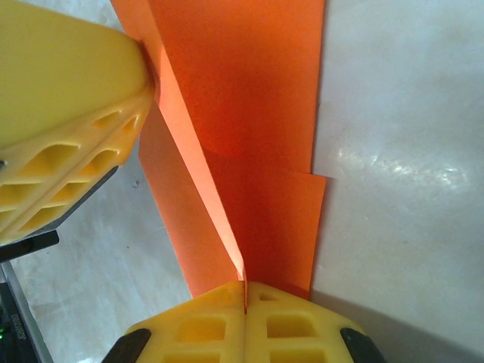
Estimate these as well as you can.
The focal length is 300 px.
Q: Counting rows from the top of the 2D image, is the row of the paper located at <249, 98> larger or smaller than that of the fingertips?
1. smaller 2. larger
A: 1
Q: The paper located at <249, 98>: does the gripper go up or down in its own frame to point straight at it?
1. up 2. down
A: 1
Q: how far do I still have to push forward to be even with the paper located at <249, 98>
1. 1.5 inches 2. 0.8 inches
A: 2
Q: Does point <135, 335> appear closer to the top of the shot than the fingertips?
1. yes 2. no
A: 2
